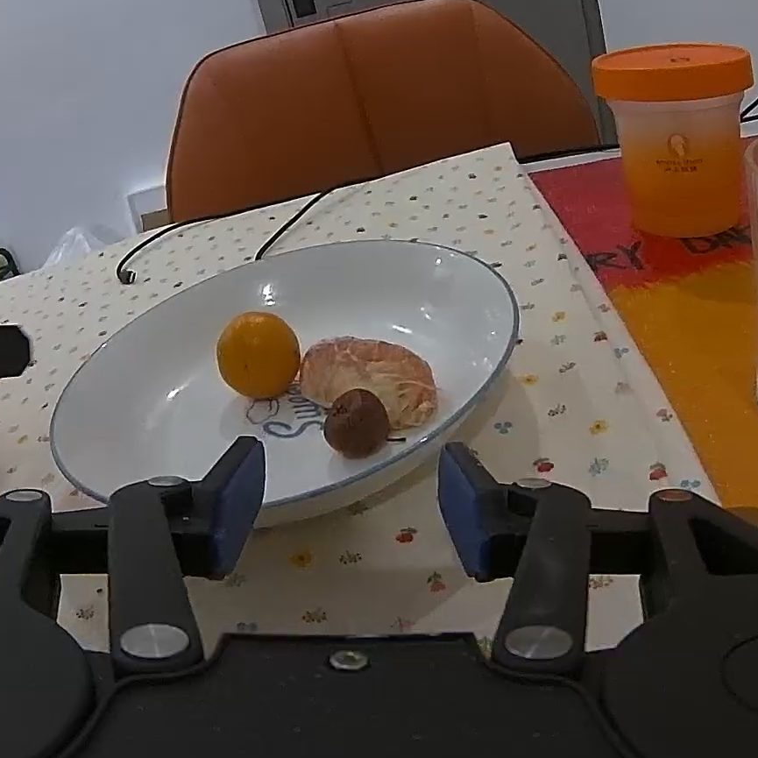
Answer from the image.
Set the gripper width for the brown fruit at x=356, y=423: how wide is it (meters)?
0.025
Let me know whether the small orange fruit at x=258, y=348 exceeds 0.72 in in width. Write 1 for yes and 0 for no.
1
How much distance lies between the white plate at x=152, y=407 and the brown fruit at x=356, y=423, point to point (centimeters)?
12.1
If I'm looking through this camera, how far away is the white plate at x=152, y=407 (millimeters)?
310
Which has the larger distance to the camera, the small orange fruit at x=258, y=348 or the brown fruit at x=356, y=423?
small orange fruit
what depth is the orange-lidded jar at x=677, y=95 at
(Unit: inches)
12.5
